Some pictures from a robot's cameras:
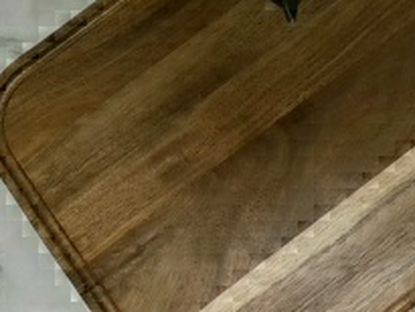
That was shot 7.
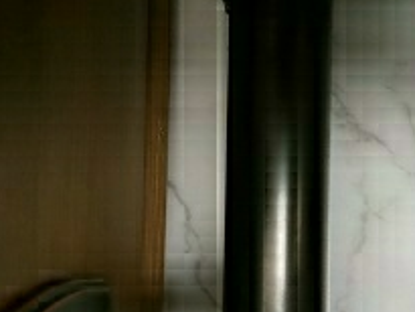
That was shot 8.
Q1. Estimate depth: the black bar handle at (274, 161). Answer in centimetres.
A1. 11.8 cm

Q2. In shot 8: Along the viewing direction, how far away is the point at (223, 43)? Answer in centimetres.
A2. 20.6 cm

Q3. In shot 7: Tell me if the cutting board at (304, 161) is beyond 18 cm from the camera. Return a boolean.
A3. True

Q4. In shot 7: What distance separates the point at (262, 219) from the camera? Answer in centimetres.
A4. 43.3 cm

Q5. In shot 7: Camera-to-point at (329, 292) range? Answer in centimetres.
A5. 42.2 cm

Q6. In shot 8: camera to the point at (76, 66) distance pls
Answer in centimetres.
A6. 14.7 cm

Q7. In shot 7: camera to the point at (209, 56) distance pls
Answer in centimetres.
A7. 45.6 cm

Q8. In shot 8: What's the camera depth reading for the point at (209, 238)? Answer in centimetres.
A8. 20.8 cm

